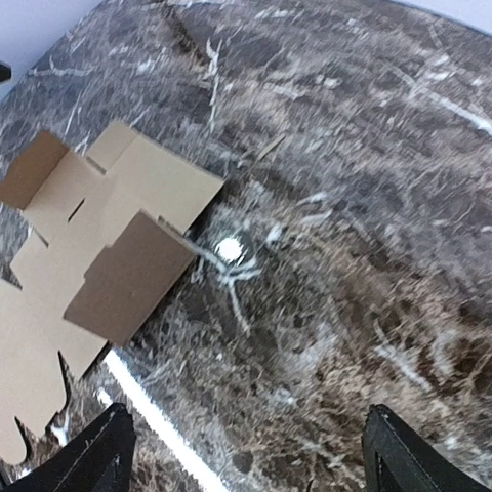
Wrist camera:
[INFO] the cardboard at column 97, row 263 L-R distance from jaws: 105 mm left
[INFO] remaining end effector advance to the cardboard at column 97, row 263: 137 mm
